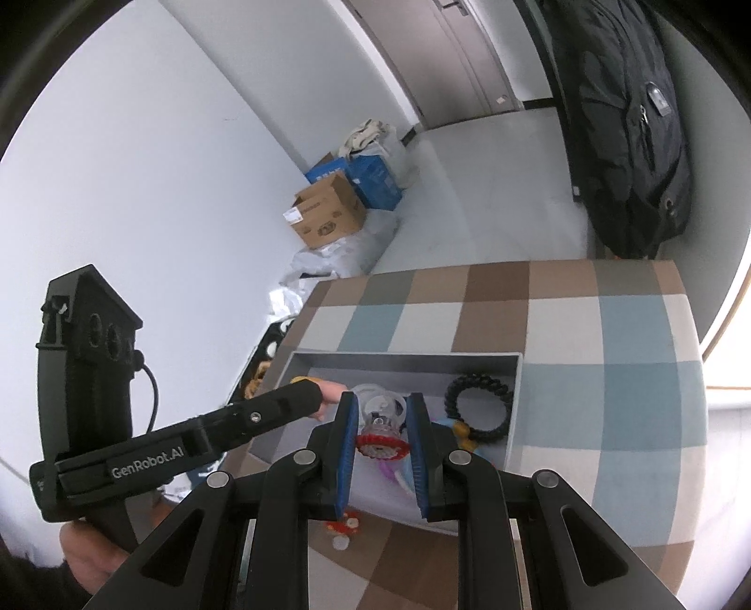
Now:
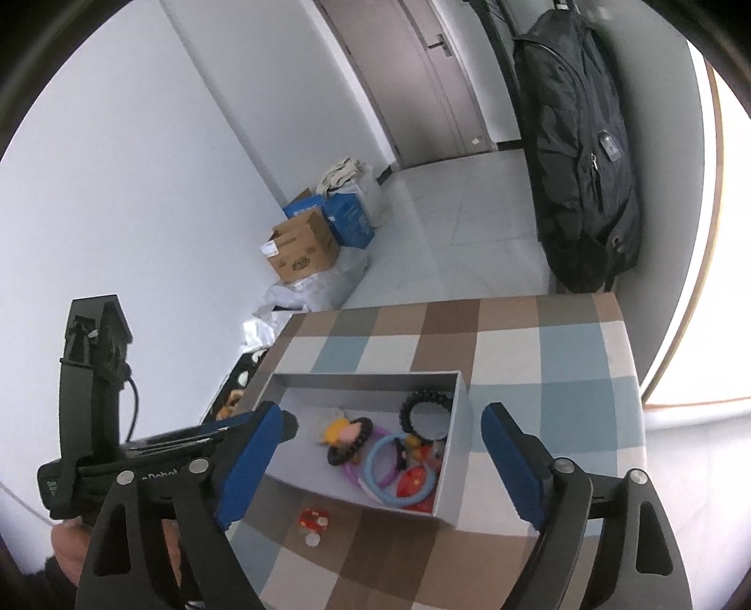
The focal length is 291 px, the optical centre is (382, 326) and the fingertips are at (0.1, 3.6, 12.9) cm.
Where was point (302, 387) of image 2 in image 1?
[328, 367]
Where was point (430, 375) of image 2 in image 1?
[481, 357]
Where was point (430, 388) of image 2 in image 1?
[481, 371]
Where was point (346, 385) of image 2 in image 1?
[380, 365]
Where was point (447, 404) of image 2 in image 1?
[500, 390]
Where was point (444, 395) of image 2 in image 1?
[498, 380]
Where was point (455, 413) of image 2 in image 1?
[517, 401]
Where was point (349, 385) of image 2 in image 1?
[384, 364]
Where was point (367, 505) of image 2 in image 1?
[402, 505]
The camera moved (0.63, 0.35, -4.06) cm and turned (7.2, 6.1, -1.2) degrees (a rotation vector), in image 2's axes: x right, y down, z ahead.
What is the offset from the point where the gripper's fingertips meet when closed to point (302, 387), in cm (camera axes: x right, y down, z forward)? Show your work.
Match in image 1: (328, 367)
Lens distortion: too large to triangulate
Estimated depth ≈ 26.5 cm
Right of the camera ≈ -7.6 cm
Down from the camera ≈ 5.8 cm
Offset = (right, down, depth) - fingertips = (-7.6, 5.8, 26.5) - (0.1, 3.6, 12.9) = (-7.7, 2.2, 13.6) cm
Between the fingers? no
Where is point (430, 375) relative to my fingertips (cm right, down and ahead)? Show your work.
Match in image 1: (481, 357)
Lens distortion: too large to triangulate
Estimated depth ≈ 19.2 cm
Right of the camera = (x - centre x) * depth / focal length = (430 - 382) * 19.2 / 291 = 3.2 cm
Down from the camera = (y - centre y) * depth / focal length = (375 - 326) * 19.2 / 291 = 3.2 cm
Offset = (right, down, depth) - fingertips = (3.2, 3.2, 19.2) - (0.1, 3.6, 12.9) = (3.1, -0.4, 6.3) cm
Between the fingers? no
